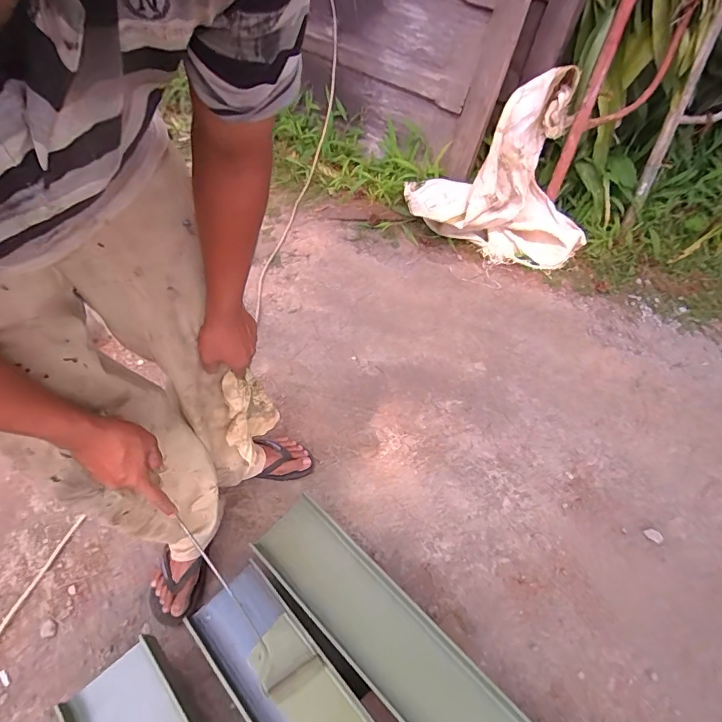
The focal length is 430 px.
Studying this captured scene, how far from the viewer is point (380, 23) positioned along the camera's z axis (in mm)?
1638

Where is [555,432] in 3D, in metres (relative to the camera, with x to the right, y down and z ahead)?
(0.534, 0.197, 1.191)

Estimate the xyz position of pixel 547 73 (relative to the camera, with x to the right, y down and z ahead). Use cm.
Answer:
(61.2, -94.1, 142.2)

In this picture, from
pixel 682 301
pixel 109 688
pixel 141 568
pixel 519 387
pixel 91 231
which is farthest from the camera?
pixel 682 301

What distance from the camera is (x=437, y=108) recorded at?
1.629 meters

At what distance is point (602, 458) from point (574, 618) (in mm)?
420

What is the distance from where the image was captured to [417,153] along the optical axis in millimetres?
1733

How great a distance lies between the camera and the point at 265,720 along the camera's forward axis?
28.78 inches

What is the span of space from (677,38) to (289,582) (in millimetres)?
1856

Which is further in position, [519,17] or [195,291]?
[519,17]

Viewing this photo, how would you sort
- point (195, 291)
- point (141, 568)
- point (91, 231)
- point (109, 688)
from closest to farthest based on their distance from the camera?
1. point (91, 231)
2. point (195, 291)
3. point (109, 688)
4. point (141, 568)

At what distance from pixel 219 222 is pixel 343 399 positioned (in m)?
0.814

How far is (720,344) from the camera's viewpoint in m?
1.464

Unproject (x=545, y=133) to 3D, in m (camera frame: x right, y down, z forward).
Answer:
(0.651, -0.801, 1.527)

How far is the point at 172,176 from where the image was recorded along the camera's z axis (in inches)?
21.36

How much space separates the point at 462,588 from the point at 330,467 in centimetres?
40.9

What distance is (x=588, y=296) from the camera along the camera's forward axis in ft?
5.036

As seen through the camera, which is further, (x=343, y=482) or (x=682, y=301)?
(x=682, y=301)

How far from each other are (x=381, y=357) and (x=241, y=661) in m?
0.828

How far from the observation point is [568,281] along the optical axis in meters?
1.594

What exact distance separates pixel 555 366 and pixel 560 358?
0.127ft

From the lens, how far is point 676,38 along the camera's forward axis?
132.4 centimetres

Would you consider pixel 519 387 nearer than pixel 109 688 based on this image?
No
